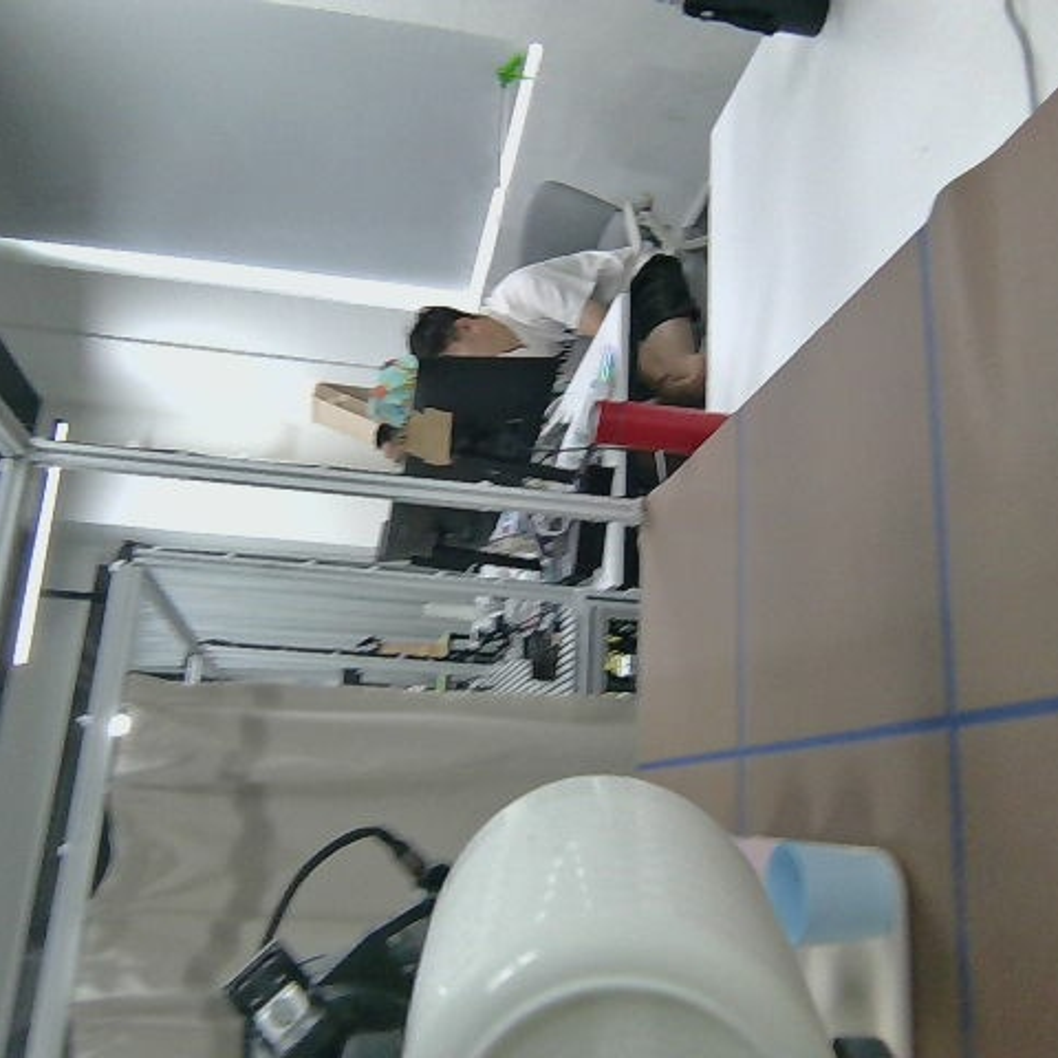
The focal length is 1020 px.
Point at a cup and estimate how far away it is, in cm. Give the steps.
Pixel: (838, 893)
Edges: (834, 845), (834, 942)
Span in pixels = 942 - 845 = 97 px
True span: about 6.9 cm
Distance = focal length * true span / span in pixels = 1020 * 6.9 / 97 = 72.6 cm
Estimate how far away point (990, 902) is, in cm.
66.7
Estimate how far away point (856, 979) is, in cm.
81.5
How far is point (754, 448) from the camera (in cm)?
116.2
